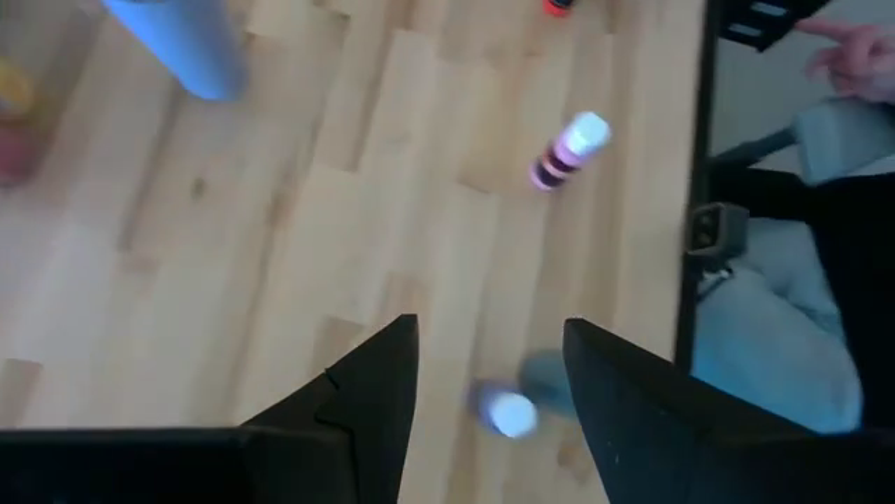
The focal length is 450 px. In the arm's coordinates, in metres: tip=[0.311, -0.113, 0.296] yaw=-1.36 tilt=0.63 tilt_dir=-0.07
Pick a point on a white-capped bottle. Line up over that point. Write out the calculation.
White-capped bottle: pixel (512, 415)
Where the gripper would land: (399, 363)
Gap right in the picture ~ 0.065 m
Gap up in the picture ~ -0.035 m
Picture right, in the arm's axes = (cos(yaw), sin(yaw)) = (cos(-1.36), sin(-1.36)) = (0.209, -0.978)
Picture up, in the arm's axes = (-sin(yaw), cos(yaw)) = (0.978, 0.209)
Move = gap right * picture right + gap up * picture up = 0.065 * (0.209, -0.978) + (-0.035) * (0.978, 0.209) = (-0.021, -0.071) m
Goal = tip + move = (0.311, -0.113) + (-0.021, -0.071) = (0.290, -0.184) m
Distance to move = sqrt((-0.021)**2 + (-0.071)**2) = 0.074 m
Already lined up (within 0.02 m)? 0.074 >= 0.02, so no
